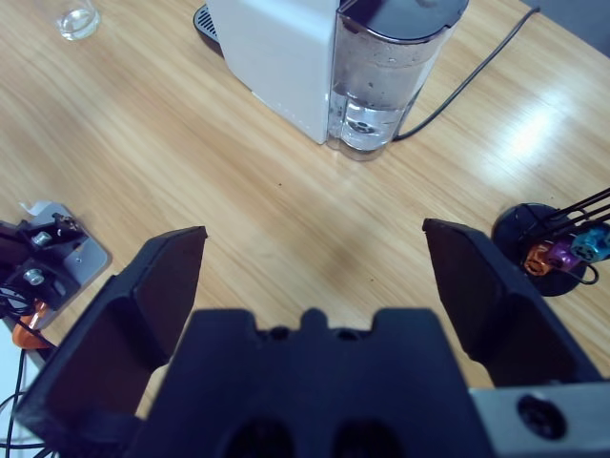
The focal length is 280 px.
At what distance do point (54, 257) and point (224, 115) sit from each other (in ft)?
0.840

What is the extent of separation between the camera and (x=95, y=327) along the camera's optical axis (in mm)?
63

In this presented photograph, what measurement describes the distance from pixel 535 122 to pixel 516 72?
8.5 centimetres

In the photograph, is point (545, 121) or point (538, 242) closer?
point (538, 242)

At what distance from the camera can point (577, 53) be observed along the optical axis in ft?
1.352

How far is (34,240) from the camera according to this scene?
0.946 feet

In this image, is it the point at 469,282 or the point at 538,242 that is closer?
the point at 469,282

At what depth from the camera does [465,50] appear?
40.9cm

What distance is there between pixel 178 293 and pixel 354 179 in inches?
11.58

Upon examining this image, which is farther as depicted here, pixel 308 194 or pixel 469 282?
pixel 308 194

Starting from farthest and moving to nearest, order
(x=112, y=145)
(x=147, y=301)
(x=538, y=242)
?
(x=112, y=145), (x=538, y=242), (x=147, y=301)

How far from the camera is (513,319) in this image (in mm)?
72

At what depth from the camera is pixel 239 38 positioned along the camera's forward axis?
1.016 feet

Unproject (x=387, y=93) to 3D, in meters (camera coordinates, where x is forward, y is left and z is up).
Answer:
(0.248, -0.065, 0.130)

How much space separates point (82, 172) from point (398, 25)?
39.1cm

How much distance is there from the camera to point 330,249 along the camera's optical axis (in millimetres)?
331

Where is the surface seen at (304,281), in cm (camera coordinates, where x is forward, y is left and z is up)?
(32.1, 0.9, -4.5)

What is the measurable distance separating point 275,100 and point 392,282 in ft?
0.867

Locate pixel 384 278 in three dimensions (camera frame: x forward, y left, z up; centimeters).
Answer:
(32.3, -8.2, -4.1)

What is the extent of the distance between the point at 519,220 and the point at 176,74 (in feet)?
1.596

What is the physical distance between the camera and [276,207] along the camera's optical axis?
0.344 meters

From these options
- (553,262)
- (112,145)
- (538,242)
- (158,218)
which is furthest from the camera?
(112,145)

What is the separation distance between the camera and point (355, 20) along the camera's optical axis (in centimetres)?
20.2
